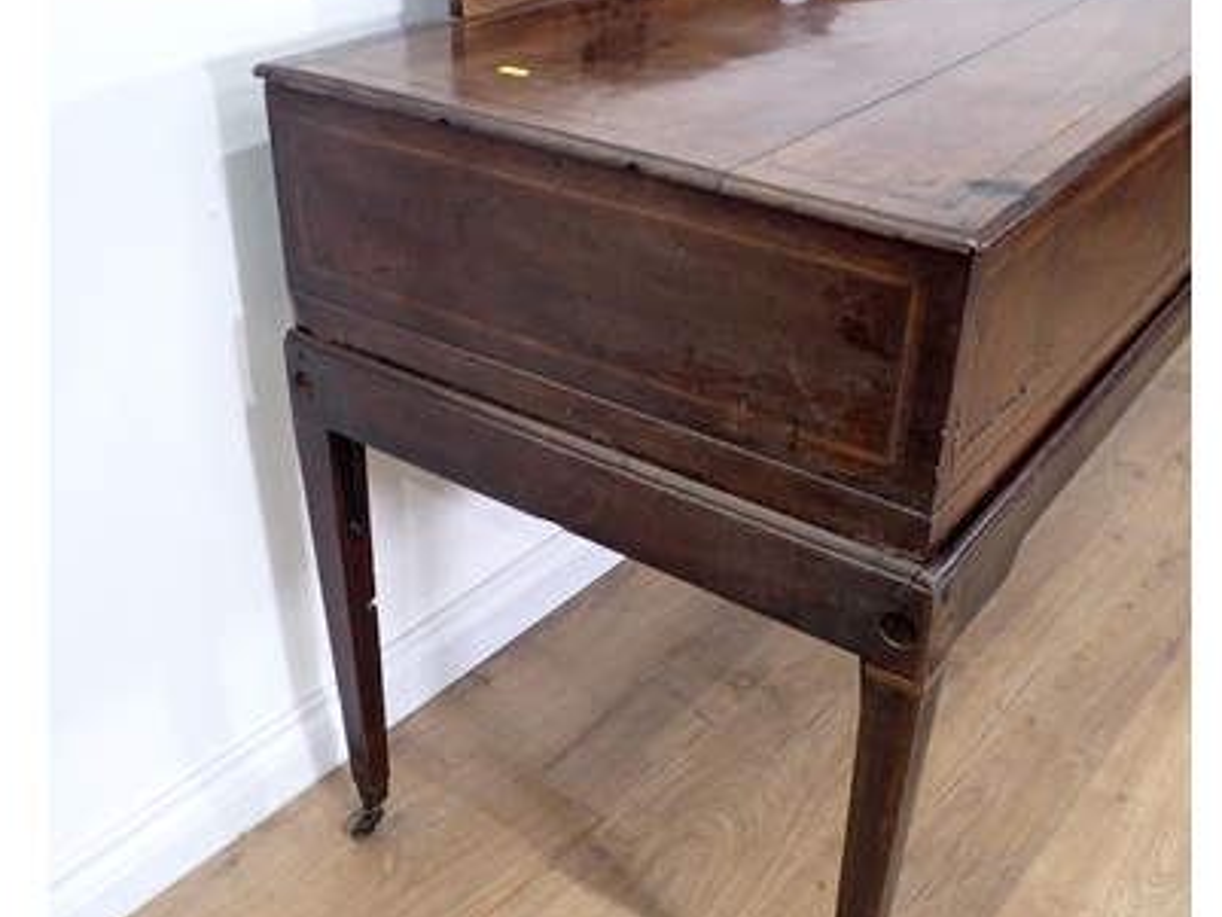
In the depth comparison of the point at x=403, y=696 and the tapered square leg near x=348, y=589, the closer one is the tapered square leg near x=348, y=589.
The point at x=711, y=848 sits 2.63 m from the camera.
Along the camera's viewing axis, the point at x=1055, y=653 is 3.03 m out.
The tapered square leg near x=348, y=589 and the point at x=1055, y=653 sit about 1.14 m from each other.
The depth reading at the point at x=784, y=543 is 1.98 m.
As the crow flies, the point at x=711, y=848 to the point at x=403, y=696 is 0.48 m.
